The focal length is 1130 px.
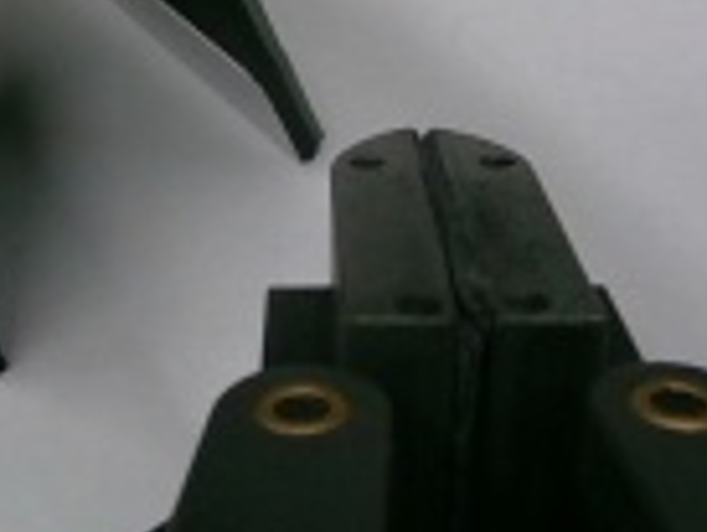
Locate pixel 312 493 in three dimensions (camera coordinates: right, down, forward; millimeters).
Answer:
(-2, 13, 65)

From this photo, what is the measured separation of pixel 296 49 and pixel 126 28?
31mm

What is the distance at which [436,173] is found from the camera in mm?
109

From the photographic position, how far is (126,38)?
194mm

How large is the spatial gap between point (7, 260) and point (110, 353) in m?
0.02

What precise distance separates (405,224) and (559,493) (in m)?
0.02

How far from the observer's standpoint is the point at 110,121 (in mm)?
187

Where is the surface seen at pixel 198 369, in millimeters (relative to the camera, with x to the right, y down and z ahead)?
(-23, 15, 168)

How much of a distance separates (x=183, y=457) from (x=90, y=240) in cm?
3.9

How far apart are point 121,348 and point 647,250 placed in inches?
3.20

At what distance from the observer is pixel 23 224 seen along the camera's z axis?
0.18 m

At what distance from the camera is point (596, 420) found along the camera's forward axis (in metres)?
0.07

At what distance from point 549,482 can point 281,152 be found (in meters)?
0.11

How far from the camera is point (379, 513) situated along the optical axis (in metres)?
0.06

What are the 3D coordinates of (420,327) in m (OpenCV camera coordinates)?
(0.005, 0.004, 0.080)

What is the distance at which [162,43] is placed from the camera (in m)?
0.19

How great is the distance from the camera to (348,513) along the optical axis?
64 millimetres

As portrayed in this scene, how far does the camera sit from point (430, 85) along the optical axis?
0.19 metres
